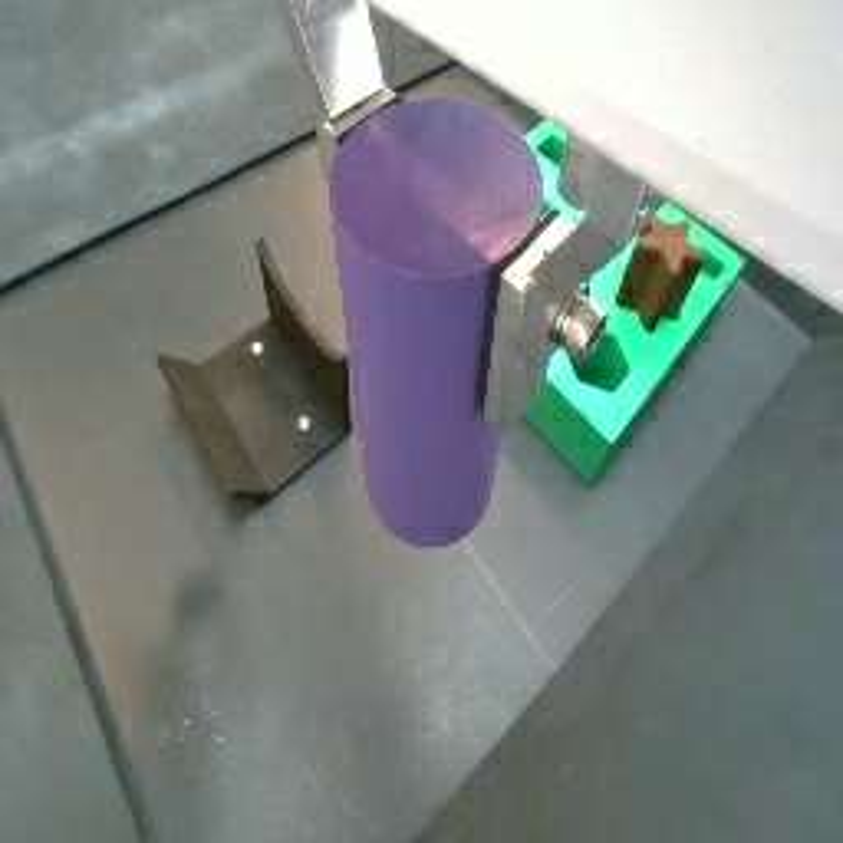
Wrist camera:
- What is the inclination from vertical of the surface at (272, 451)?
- 89 deg
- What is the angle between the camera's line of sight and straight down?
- 35 deg
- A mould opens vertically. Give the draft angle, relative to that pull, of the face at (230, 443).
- 40 deg
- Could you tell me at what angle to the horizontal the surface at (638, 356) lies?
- 1 deg
